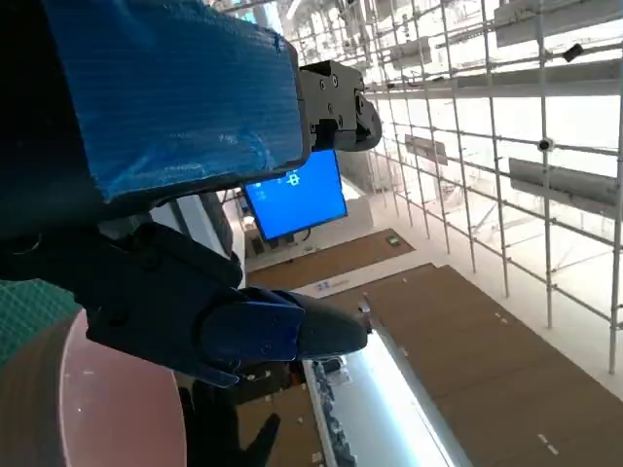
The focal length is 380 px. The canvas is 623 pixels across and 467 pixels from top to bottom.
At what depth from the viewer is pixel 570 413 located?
203.4cm

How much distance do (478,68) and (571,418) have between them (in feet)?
8.505

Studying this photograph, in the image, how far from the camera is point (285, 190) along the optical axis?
1380 millimetres

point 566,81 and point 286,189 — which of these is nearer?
point 286,189

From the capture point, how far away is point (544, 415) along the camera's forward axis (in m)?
2.052

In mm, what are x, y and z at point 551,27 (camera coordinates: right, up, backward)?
(1440, 1244, -2257)

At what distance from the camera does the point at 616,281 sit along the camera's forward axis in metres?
2.472

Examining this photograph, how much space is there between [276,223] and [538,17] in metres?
2.172

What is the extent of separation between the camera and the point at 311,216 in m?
1.458

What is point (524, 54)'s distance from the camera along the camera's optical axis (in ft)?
8.704

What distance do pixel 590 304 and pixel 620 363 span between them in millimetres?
460

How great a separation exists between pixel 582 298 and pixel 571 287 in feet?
0.371

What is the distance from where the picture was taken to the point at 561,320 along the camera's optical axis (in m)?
2.921

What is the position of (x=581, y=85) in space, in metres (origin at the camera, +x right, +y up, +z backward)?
(1.582, 0.880, -2.203)

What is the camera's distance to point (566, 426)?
197.2cm

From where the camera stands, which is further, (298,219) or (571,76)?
(571,76)

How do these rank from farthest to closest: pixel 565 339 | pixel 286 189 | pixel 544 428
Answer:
pixel 565 339
pixel 544 428
pixel 286 189

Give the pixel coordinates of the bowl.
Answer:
[98, 410]
